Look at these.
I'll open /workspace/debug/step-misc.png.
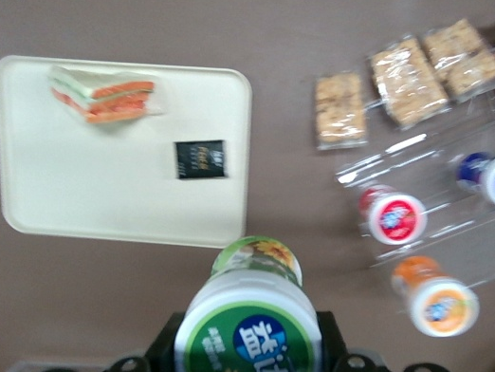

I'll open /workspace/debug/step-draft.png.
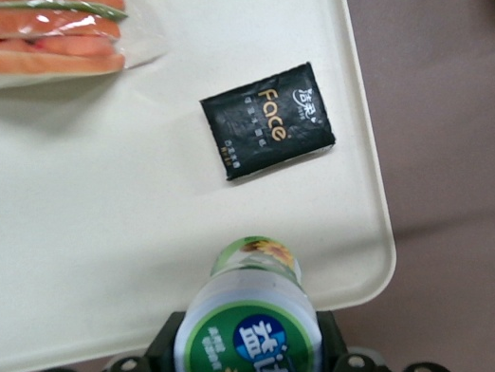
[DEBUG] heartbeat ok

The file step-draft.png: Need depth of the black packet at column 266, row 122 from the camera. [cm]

The depth is 22.6 centimeters.

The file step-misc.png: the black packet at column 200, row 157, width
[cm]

I'd put it at 7.0 centimeters.

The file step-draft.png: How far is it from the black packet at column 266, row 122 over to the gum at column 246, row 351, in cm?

14.2 centimeters or so.

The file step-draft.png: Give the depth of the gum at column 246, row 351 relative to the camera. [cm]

Roughly 12.7 centimeters from the viewpoint.

